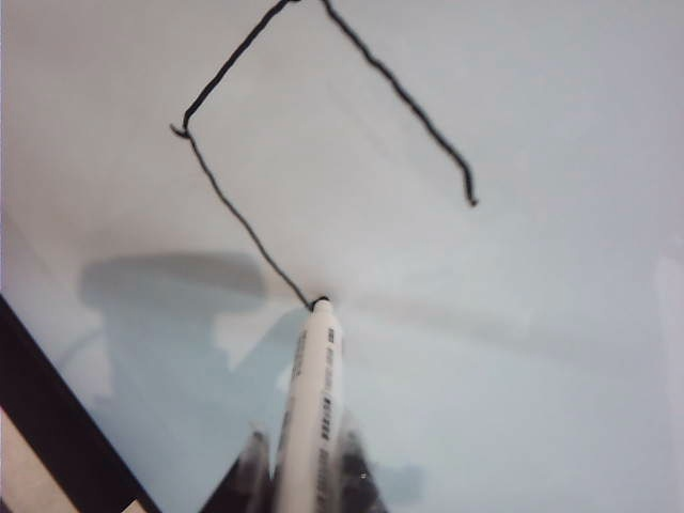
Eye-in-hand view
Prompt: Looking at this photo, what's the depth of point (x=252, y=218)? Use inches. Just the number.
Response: 7.5

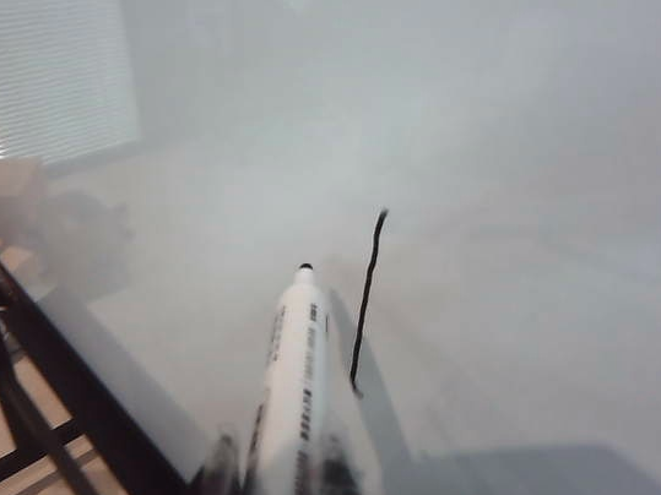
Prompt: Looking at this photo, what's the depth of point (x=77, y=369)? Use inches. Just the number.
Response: 22.0

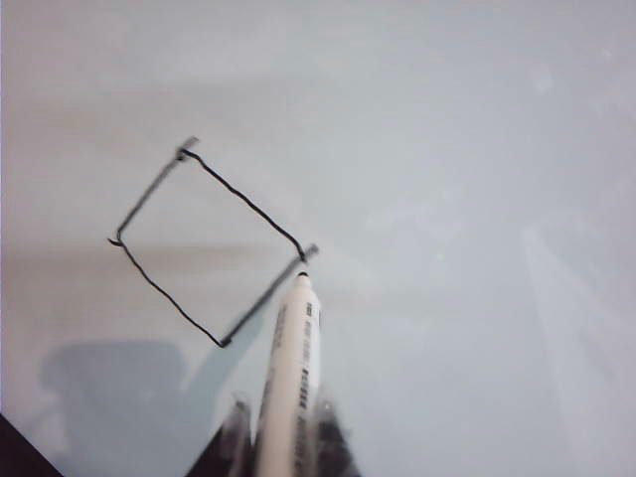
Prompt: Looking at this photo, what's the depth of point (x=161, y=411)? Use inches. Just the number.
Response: 11.4

